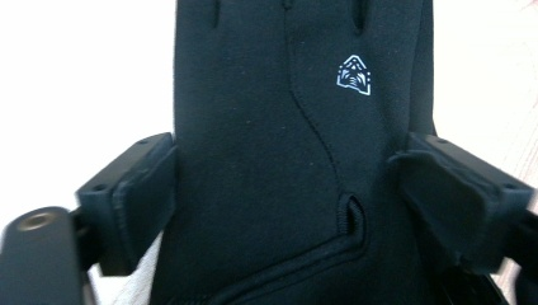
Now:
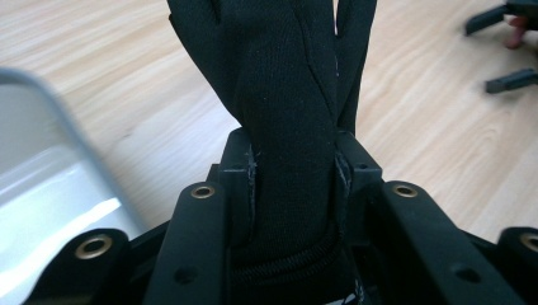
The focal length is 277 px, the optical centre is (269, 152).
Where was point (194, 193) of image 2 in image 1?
on the gripper
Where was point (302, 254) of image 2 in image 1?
moved
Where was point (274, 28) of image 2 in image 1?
moved
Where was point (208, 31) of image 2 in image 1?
moved
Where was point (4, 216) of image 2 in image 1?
out of view
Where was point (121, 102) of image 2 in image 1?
out of view
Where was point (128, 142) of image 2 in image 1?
out of view
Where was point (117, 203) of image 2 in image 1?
out of view
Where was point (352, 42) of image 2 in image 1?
moved
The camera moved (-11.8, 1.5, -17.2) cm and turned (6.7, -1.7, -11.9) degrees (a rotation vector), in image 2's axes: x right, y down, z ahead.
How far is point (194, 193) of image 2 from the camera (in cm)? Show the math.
Match in image 1: it moves with the camera, so can't triangulate
Depth ≈ 7.6 cm
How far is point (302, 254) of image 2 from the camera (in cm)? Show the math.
Match in image 1: it moved, so can't triangulate
Depth ≈ 9.5 cm
